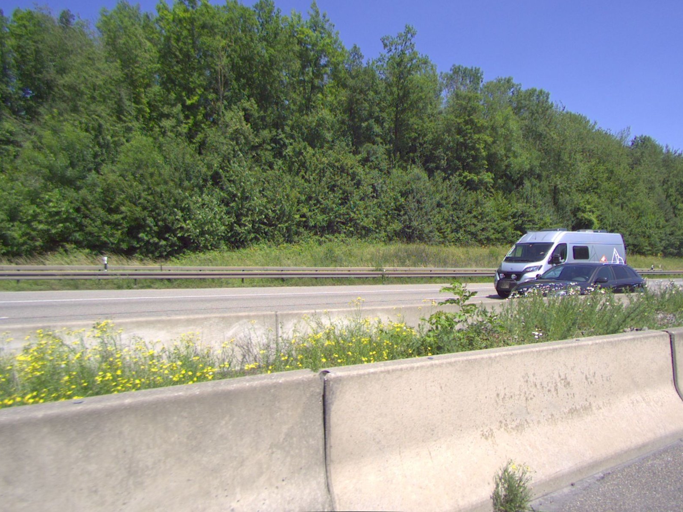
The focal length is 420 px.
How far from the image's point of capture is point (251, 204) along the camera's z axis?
28432 millimetres

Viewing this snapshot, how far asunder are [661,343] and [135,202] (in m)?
25.9

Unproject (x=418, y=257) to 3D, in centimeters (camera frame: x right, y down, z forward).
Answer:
(547, 12, 2970)

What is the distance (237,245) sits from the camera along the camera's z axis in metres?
27.4

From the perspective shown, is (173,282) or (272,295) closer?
(272,295)

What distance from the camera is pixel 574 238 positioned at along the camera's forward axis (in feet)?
51.5

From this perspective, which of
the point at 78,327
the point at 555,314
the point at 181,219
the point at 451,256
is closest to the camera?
the point at 555,314

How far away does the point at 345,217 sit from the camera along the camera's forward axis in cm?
3203

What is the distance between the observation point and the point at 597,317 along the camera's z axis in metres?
4.92

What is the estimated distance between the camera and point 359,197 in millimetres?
32136

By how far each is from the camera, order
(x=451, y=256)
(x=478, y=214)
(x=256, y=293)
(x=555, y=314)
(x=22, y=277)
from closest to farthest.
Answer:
1. (x=555, y=314)
2. (x=256, y=293)
3. (x=22, y=277)
4. (x=451, y=256)
5. (x=478, y=214)

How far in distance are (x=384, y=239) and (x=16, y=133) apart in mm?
30168

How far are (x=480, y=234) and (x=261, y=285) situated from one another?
25.8m

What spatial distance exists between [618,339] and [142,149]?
87.0 ft

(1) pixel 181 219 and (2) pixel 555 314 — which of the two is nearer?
(2) pixel 555 314

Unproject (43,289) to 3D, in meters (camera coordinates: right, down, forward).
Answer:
(-10.70, 1.14, 15.49)

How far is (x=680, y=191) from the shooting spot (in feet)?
251

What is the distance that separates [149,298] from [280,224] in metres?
16.9

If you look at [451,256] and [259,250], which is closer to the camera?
[259,250]

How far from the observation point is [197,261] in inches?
824

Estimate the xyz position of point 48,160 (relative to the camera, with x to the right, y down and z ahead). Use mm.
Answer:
(-15908, -5004, 23418)

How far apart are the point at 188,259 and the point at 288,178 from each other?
12.5 meters

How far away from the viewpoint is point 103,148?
28.0m
